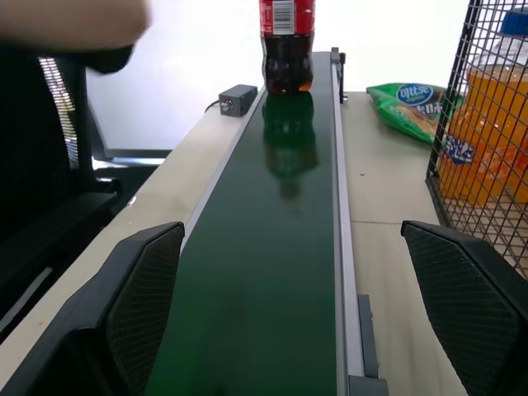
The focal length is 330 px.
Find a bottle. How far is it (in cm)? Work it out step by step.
Location: (286, 20)
Opposite edges: (262, 47), (311, 47)
Apparent size = 311 - 262 = 49 px
Physical size ≈ 5.4 cm
Distance from the camera = focal length · physical size / apparent size = 330 · 5.4 / 49 = 36.4 cm
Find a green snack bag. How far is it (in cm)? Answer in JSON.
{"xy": [409, 107], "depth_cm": 43.6}
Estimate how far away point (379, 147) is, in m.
0.416
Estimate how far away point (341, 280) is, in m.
0.151
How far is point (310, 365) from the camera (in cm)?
12.1
